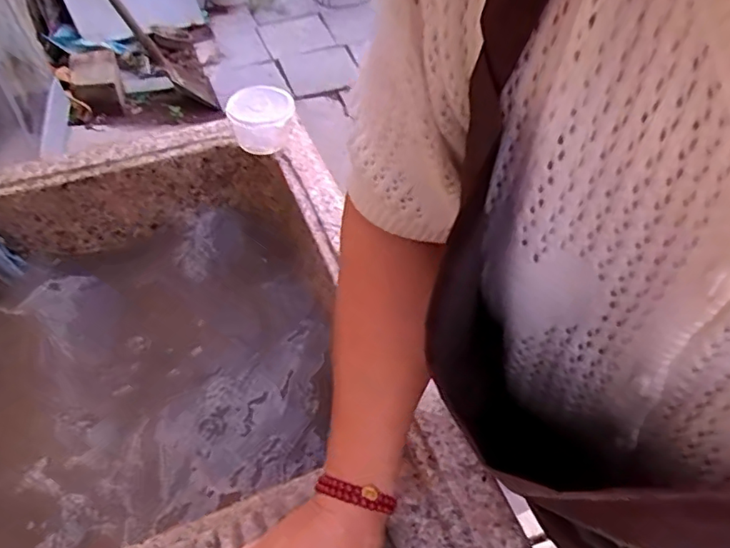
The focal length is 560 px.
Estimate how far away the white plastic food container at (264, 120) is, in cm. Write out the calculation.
Edge pixels: (224, 110), (295, 110)
Actual size ≈ 8.6 cm
Size in pixels = 295 − 224 = 71 px
Depth = focal length × actual size ÷ size in pixels = 560 × 8.6 ÷ 71 = 67.8 cm
